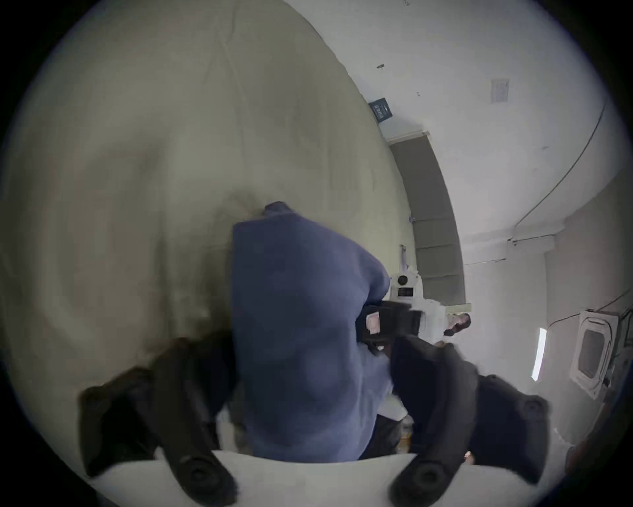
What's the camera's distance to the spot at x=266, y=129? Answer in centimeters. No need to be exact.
12 centimeters
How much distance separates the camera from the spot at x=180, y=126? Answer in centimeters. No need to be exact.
6 centimeters
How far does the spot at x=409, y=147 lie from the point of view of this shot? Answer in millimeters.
1047 millimeters
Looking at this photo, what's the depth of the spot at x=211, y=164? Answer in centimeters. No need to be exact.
8 centimeters
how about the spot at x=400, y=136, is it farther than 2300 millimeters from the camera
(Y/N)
N
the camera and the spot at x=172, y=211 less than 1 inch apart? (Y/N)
N
